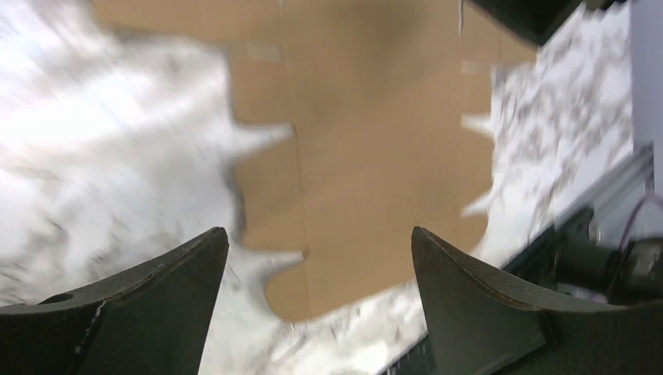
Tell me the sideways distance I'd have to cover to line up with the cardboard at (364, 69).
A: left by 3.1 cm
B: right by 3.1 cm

B

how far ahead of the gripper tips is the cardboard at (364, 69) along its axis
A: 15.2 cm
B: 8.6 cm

A

